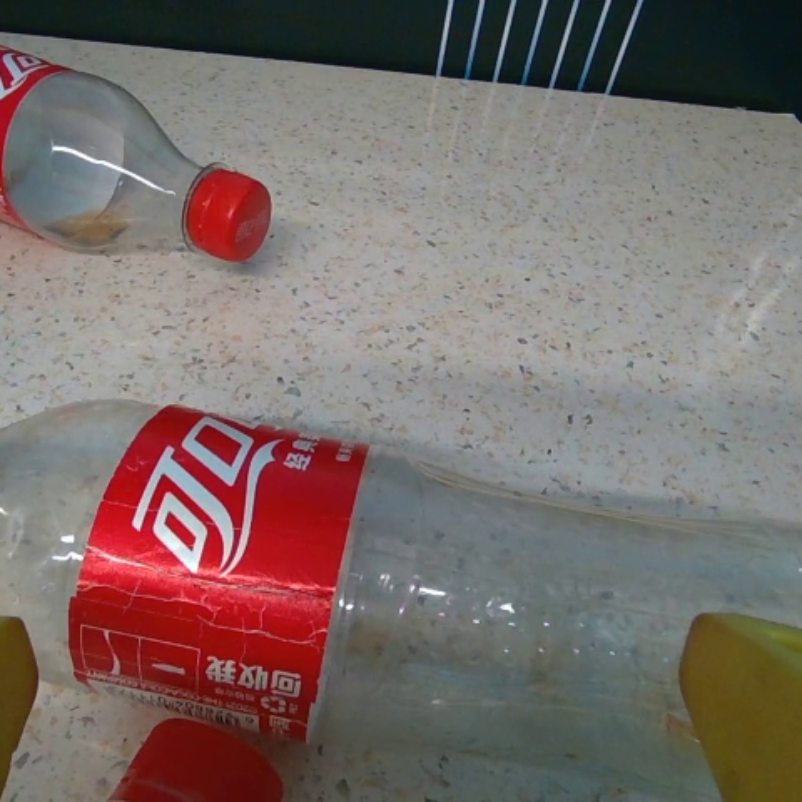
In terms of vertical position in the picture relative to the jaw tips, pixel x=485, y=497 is further up.
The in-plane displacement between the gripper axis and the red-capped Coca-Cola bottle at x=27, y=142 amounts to 4 inches to the left and 2 inches up.
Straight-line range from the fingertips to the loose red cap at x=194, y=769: 2 inches.
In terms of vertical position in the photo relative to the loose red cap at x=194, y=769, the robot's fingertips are further up.
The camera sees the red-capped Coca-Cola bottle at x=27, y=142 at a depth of 9 inches.
